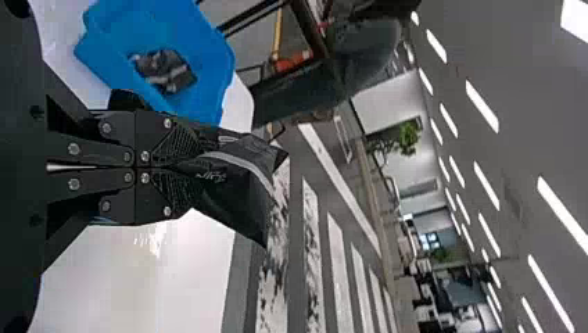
### Depth comparison between pixel x=462, y=65 and pixel x=394, y=203: which is farther?
Pixel x=394, y=203

### Pixel x=307, y=175 is less than 4.9 m from camera, true? Answer yes or no.
Yes

### Report the depth value at pixel x=305, y=133. I need it in metres.
4.30 m

